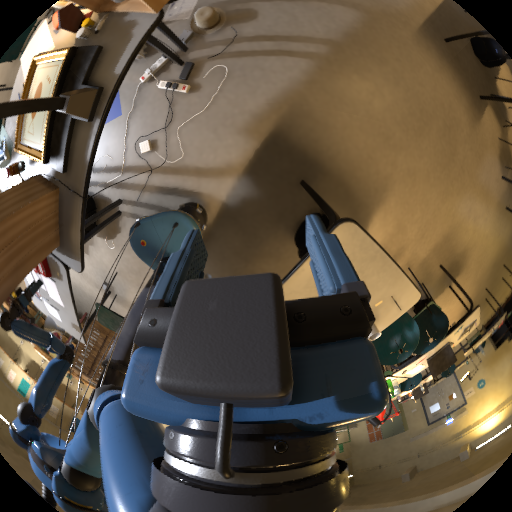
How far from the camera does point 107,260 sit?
1596 mm

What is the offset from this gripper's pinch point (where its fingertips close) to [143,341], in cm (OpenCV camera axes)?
(-4.4, 5.1, -9.2)

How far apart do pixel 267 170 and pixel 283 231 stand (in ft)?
1.503

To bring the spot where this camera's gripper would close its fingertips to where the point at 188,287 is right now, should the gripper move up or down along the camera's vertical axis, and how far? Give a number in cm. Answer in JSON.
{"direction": "down", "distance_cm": 2.6}

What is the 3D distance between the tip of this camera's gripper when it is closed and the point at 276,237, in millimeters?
1291

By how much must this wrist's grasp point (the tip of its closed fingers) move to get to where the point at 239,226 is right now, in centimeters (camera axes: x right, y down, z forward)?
(-11.7, -19.6, 123.3)

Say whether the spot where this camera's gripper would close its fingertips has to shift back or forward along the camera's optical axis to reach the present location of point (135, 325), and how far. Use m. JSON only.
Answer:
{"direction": "forward", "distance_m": 0.585}

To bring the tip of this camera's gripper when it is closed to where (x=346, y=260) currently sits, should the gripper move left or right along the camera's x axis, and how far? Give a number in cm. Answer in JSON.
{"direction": "right", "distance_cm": 5.1}

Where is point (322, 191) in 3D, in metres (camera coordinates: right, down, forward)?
(0.453, -0.440, 1.226)

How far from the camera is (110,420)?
9.2 centimetres

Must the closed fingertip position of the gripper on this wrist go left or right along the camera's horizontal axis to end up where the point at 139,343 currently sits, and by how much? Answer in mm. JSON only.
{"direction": "left", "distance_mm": 46}

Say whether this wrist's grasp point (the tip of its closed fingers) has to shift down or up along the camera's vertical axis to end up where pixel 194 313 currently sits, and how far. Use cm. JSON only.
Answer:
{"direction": "down", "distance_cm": 3.1}

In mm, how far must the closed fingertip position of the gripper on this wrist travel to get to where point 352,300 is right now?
103

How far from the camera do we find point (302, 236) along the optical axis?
48.14 inches

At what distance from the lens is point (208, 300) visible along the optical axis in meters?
0.051

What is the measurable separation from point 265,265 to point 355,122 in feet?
4.175

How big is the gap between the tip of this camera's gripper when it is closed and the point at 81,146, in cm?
74.8

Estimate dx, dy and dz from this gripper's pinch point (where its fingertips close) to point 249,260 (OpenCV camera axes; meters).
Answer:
(-0.050, 0.052, 1.396)

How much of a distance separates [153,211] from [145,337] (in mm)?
1504

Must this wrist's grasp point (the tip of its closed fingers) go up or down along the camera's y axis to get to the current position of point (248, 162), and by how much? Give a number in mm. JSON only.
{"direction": "up", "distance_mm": 576}
